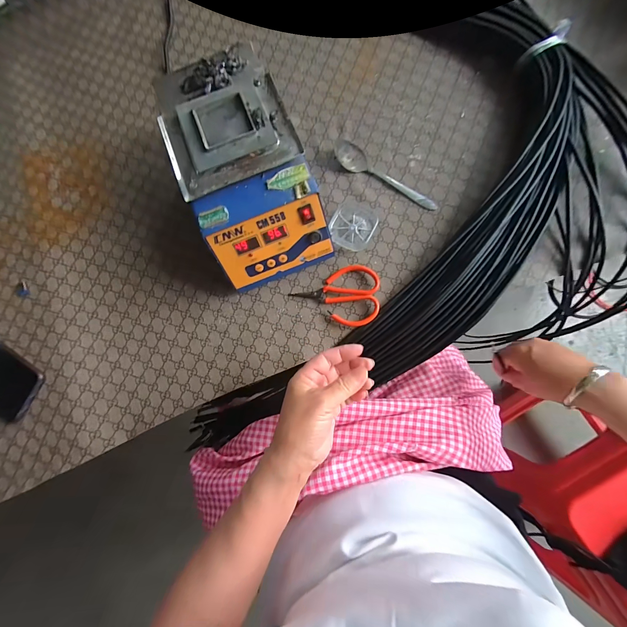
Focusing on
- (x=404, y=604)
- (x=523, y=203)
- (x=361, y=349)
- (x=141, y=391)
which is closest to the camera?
(x=404, y=604)

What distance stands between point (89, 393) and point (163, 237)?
0.22m

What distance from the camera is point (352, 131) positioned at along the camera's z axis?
398 millimetres

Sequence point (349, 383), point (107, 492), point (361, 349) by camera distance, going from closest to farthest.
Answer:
point (349, 383), point (361, 349), point (107, 492)

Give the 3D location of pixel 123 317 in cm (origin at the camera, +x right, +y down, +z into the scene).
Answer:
(-25.7, 0.6, 38.3)

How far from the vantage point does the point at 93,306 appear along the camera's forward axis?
0.38 m

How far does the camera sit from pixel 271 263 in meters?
0.34

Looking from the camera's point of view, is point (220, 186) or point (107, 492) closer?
point (220, 186)

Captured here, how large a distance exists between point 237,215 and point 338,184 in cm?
16.2

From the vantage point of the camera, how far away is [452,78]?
0.39 m

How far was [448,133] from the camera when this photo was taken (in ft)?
1.26

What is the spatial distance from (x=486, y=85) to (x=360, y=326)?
1.214ft

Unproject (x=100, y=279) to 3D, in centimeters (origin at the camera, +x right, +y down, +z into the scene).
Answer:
(-29.3, -4.7, 39.1)

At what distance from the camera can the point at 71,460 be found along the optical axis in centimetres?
34.7

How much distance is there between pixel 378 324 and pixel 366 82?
0.35 m

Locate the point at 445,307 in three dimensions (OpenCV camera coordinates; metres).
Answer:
(0.163, -0.008, 0.351)

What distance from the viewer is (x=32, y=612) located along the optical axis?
0.72 m

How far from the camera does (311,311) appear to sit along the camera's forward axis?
0.37m

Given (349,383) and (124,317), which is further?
(124,317)

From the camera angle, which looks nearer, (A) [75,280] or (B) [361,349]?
(B) [361,349]

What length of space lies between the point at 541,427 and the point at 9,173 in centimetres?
134.1

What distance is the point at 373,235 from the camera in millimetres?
382

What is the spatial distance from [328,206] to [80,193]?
0.36 meters
